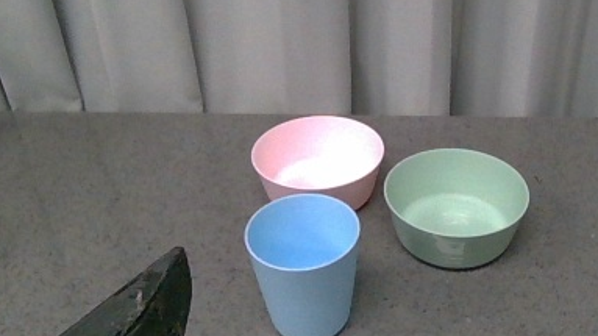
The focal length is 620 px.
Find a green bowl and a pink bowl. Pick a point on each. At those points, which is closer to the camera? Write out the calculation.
Green bowl: pixel (455, 207), depth ≈ 55.7 cm
Pink bowl: pixel (317, 158), depth ≈ 61.6 cm
Depths: 55.7 < 61.6
Closer: green bowl
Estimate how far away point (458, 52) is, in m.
0.715
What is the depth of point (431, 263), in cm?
49.5
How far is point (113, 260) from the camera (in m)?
0.507
